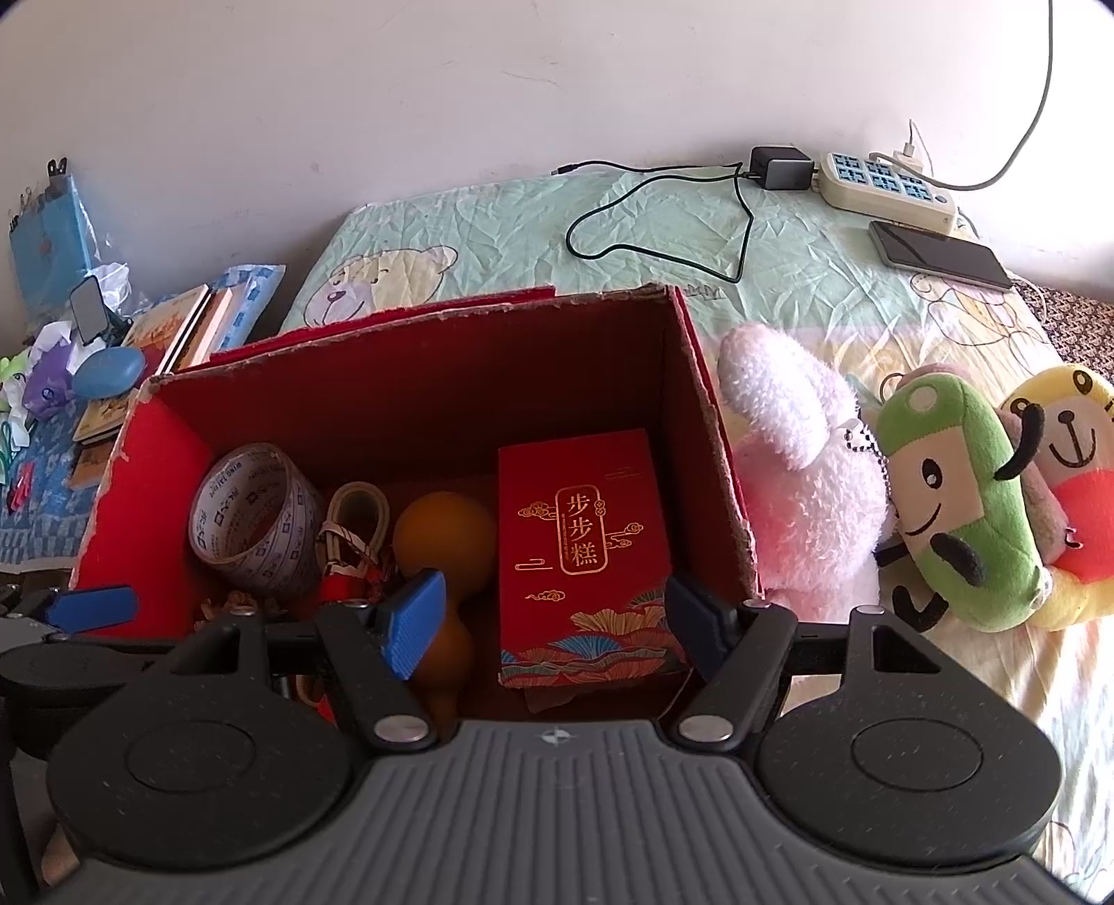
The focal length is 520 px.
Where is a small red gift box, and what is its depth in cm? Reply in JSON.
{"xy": [582, 526], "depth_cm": 24.9}
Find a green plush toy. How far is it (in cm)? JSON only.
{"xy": [953, 460], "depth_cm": 18.3}
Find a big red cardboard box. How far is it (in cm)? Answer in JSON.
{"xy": [411, 400], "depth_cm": 26.1}
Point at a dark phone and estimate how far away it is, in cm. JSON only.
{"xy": [903, 246], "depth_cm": 41.1}
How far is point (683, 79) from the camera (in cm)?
45.4
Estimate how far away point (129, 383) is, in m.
0.404
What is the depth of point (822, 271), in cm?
40.8
